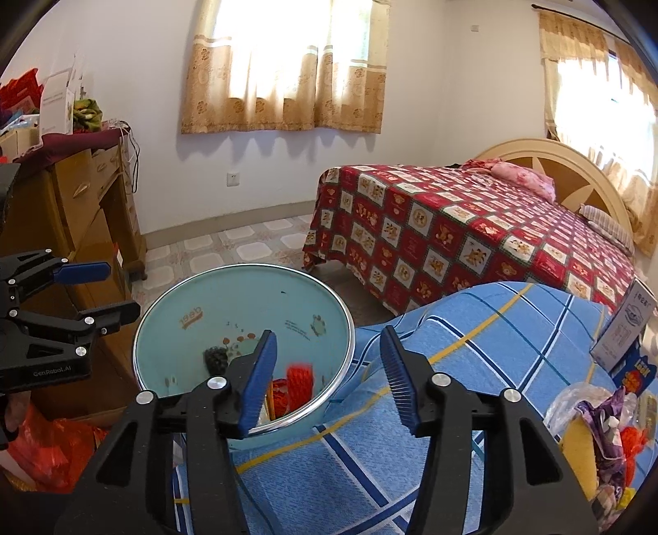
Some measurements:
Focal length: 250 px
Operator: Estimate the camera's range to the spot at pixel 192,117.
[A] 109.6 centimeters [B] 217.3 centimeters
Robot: A
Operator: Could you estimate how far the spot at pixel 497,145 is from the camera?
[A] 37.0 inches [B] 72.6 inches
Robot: B
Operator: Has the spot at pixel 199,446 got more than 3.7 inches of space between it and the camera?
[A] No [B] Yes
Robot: A
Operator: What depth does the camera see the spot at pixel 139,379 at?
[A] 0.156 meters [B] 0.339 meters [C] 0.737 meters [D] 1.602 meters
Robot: A
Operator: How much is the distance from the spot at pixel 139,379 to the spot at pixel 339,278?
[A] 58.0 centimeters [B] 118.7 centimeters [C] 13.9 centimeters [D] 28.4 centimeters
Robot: B
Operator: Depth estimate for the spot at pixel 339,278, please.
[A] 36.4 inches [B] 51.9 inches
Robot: B
